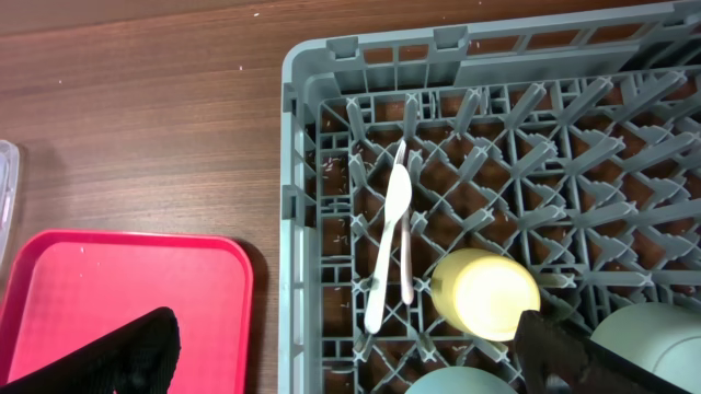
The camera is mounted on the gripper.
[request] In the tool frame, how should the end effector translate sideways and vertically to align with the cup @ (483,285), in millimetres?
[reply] It's 92 mm right and 84 mm down in the gripper's frame.
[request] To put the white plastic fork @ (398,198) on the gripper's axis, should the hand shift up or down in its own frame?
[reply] Move the gripper down.
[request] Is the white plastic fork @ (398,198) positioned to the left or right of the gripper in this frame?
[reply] Right, as far as I can tell.
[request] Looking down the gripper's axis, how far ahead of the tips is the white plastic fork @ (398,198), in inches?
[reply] I'd say 8.8 in.
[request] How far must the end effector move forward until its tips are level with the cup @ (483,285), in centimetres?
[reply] 12.3 cm or so.
